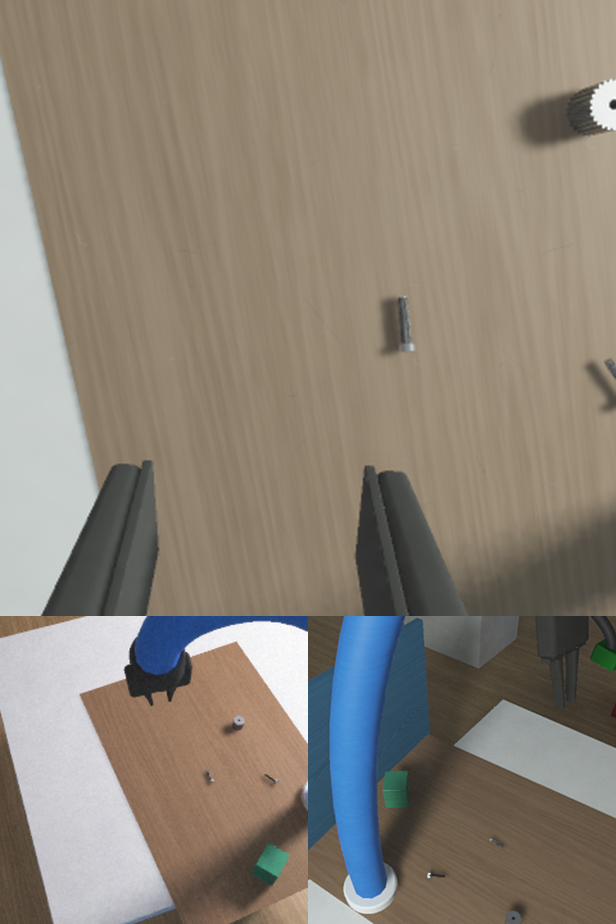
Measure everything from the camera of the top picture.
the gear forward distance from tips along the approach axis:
11.6 inches.
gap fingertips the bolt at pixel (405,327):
11.7 inches.
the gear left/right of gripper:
Right.
